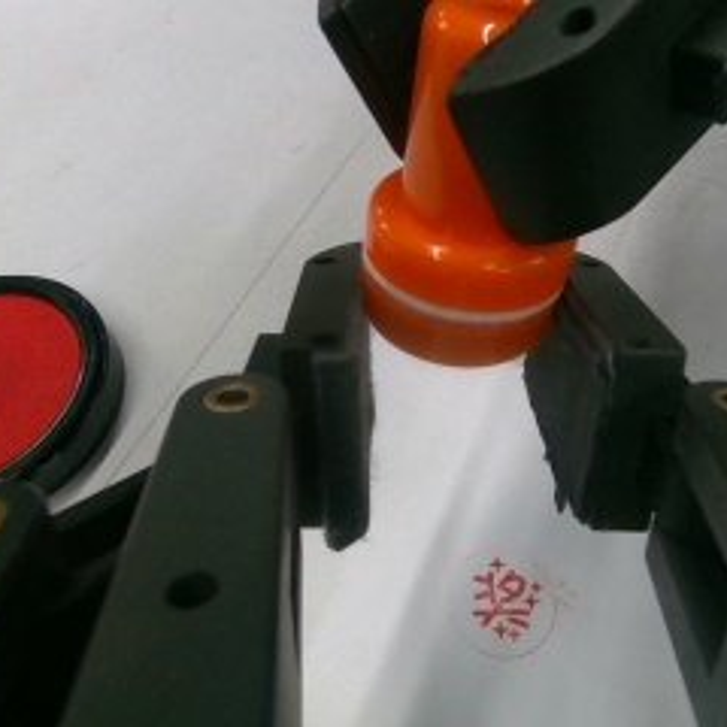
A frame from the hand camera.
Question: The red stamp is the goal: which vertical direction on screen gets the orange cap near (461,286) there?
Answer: Down.

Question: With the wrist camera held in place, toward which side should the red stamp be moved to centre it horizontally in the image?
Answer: Left.

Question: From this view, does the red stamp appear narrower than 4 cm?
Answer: Yes.

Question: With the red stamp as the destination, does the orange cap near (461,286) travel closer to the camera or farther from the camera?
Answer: Farther.

